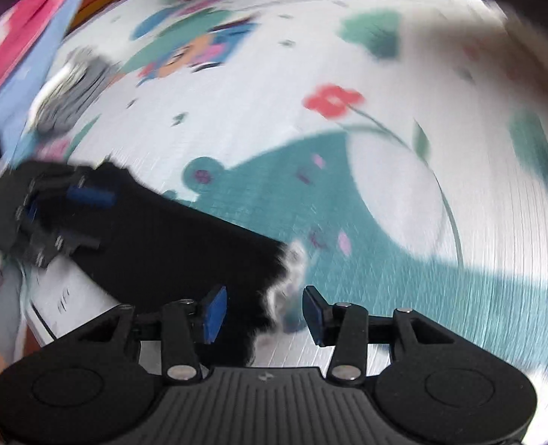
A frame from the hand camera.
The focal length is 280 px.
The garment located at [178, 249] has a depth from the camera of 20.1 centimetres.
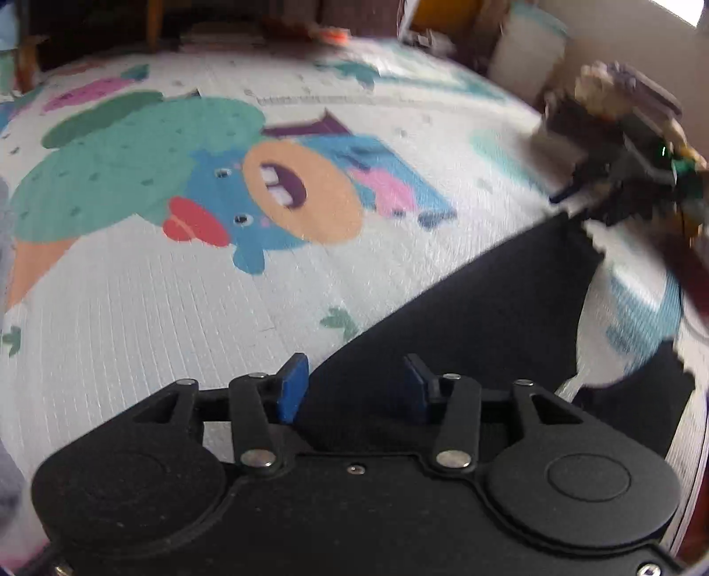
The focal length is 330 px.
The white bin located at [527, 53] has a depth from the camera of 105.3 centimetres.
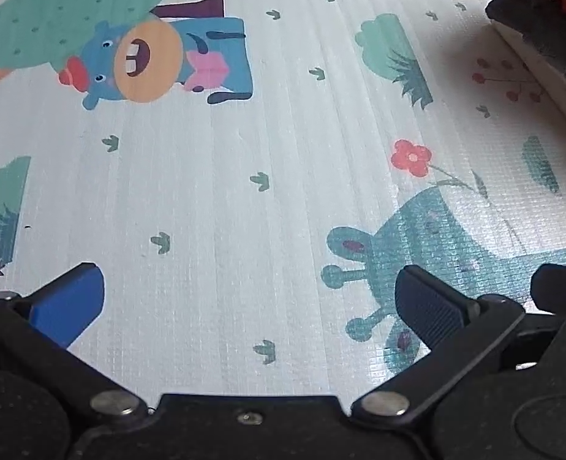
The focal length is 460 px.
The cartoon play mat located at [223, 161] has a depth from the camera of 53.4 centimetres.
